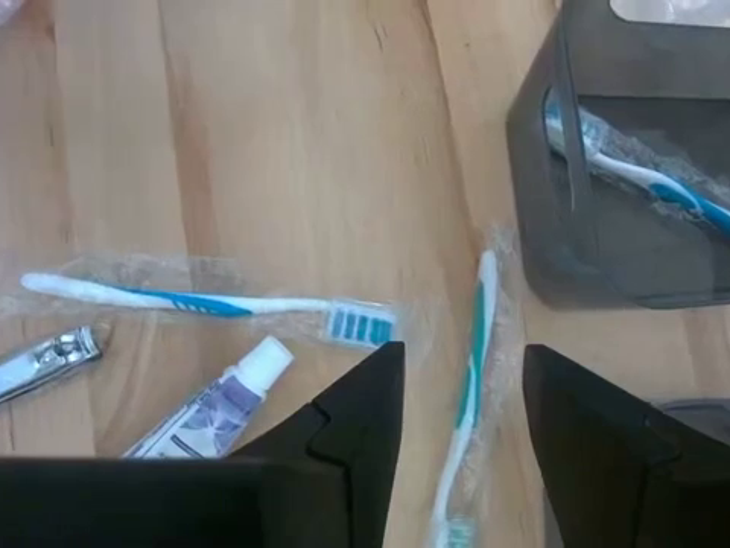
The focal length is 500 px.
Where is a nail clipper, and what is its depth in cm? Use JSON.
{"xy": [22, 373], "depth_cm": 19.7}
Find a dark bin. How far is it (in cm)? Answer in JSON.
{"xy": [660, 274], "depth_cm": 27.3}
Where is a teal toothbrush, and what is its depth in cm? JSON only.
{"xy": [475, 366], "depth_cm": 24.0}
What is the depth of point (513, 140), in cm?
26.0
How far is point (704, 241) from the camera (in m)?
0.282
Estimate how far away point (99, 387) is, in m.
0.209
